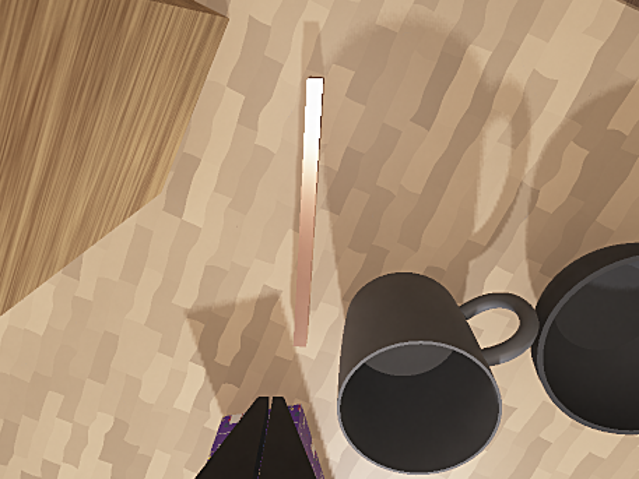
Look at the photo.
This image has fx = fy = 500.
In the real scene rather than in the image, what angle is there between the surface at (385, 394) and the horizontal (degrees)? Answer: 87
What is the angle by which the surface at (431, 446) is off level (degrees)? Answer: 89
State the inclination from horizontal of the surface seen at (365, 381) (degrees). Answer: 86
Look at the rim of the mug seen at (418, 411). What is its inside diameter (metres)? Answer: 0.084
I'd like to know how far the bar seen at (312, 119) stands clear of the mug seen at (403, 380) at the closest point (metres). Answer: 0.024
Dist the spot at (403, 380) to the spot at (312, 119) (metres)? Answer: 0.194
